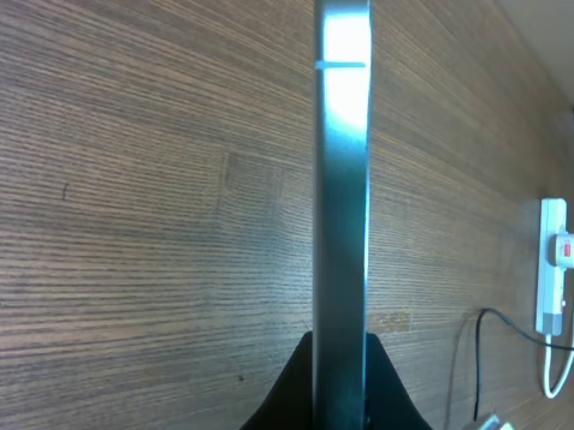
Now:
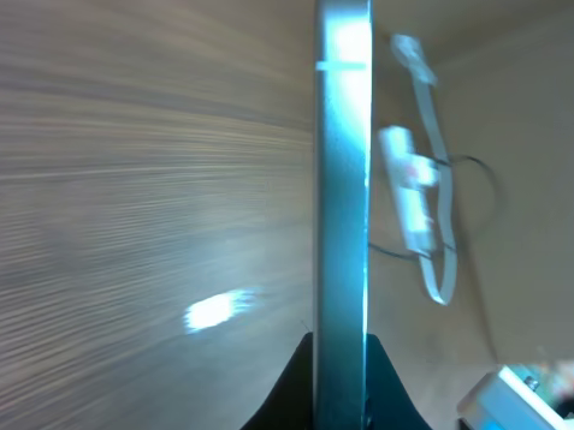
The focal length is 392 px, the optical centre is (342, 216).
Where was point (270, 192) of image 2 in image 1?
[435, 231]
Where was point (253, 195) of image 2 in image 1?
[422, 229]
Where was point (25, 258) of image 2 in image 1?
[256, 230]
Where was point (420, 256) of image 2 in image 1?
[545, 341]
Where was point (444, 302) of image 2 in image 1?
[551, 395]
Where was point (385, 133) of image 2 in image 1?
[546, 203]
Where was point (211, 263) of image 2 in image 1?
[374, 281]
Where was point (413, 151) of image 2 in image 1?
[565, 228]
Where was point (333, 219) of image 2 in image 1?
moved
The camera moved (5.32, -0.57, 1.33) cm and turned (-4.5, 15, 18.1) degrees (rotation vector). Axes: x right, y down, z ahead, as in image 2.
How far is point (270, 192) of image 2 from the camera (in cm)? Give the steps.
In image 1: (435, 231)
Lens distortion: small
Without the rotation = (435, 231) rotated by (4.5, -15, -18.1) degrees = (328, 188)
Parallax in x = 328 − 270 = 58 px
Pixels from centre = 328 − 342 = -14 px
Depth = (focal length × move right − pixels from centre × move ahead) / parallax = (392 × 5.32 − (-14) × 1.33) / 58 = (2085.44 − (-18.62)) / 58 = 2104.06 / 58 = 36.3 cm
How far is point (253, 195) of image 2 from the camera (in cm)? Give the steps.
In image 1: (422, 229)
Lens distortion: small
Without the rotation = (422, 229) rotated by (4.5, -15, -18.1) degrees = (315, 189)
Parallax in x = 315 − 253 = 62 px
Pixels from centre = 315 − 342 = -27 px
Depth = (focal length × move right − pixels from centre × move ahead) / parallax = (392 × 5.32 − (-27) × 1.33) / 62 = (2085.44 − (-35.91)) / 62 = 2121.35 / 62 = 34.2 cm
